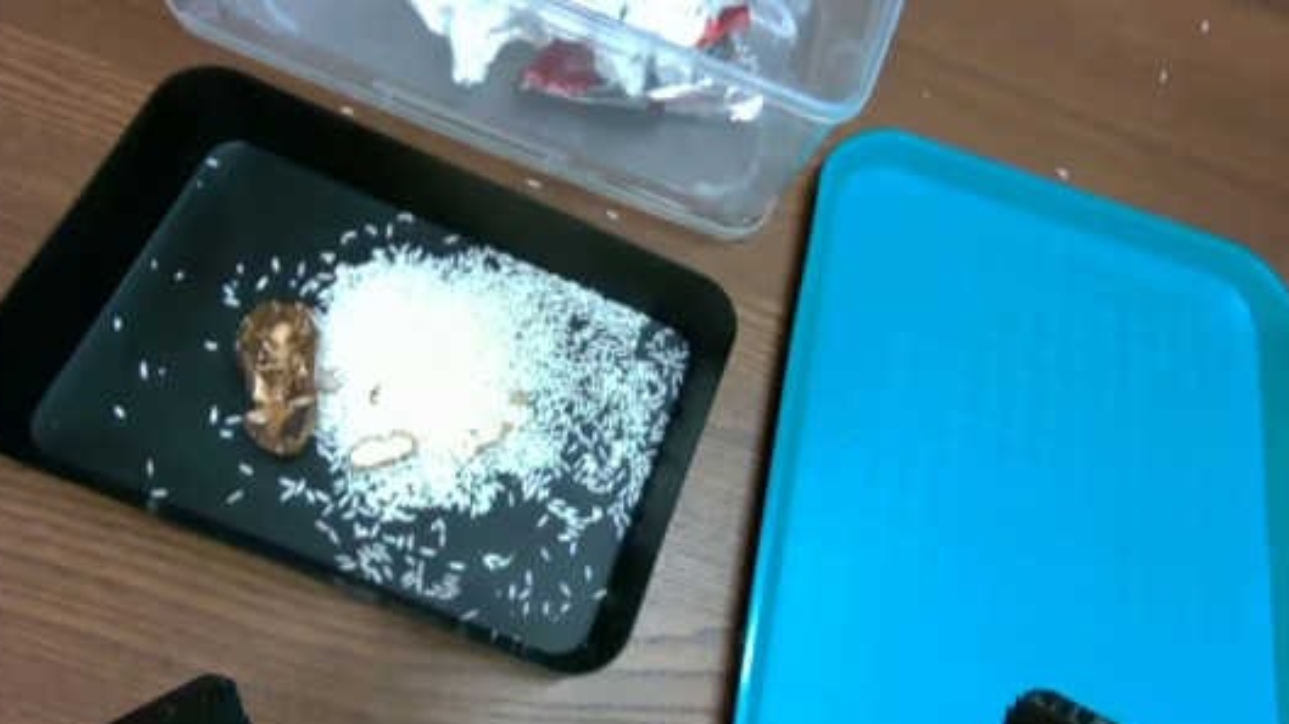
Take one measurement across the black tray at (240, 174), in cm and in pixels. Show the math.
Physical size ≈ 18.5 cm
Edges: (268, 556), (430, 156)
Size in the image = sqrt((430 - 268)^2 + (556 - 156)^2) = 432 px
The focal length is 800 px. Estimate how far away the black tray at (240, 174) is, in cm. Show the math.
Distance from the camera = focal length * physical size / size in the image = 800 * 18.5 / 432 = 34.3 cm
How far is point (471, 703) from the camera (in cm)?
32.9
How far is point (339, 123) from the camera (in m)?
0.34
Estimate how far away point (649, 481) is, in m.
0.37
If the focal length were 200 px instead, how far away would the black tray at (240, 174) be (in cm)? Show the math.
Distance from the camera = focal length * physical size / size in the image = 200 * 18.5 / 432 = 8.6 cm
